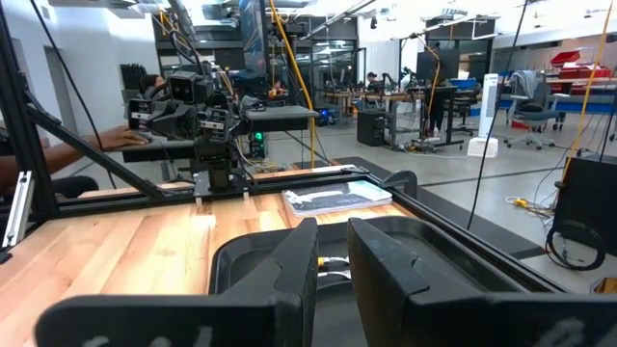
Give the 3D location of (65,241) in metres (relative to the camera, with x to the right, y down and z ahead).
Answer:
(-0.432, 0.120, 0.556)

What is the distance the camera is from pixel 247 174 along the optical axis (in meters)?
0.803

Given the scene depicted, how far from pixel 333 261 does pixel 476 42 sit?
5954 millimetres

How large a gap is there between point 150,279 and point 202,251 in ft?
0.302

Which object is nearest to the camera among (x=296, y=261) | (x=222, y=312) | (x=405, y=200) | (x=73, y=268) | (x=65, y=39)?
(x=222, y=312)

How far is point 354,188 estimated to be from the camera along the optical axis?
2.478 feet

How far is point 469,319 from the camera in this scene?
44mm

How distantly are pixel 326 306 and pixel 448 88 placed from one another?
4.628m

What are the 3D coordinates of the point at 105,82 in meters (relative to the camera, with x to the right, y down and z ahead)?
(-2.793, -1.293, 4.321)

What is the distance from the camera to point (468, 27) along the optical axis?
5.091 metres

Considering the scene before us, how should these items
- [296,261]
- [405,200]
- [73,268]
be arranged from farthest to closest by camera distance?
[405,200] → [73,268] → [296,261]

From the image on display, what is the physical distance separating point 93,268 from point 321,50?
17.292 feet

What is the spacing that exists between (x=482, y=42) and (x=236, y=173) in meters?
5.799

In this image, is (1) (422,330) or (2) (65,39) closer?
(1) (422,330)

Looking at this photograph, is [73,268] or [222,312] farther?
[73,268]

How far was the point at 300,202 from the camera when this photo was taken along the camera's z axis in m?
0.680

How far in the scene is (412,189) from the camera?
75.3 cm

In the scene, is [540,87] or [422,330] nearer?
[422,330]

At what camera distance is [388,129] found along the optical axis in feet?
14.870

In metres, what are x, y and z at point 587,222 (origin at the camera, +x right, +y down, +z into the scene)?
(1.658, 0.277, 1.816)

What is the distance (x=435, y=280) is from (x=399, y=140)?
4.698 m

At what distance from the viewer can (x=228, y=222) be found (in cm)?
62.3

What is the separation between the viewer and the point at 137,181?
0.697m
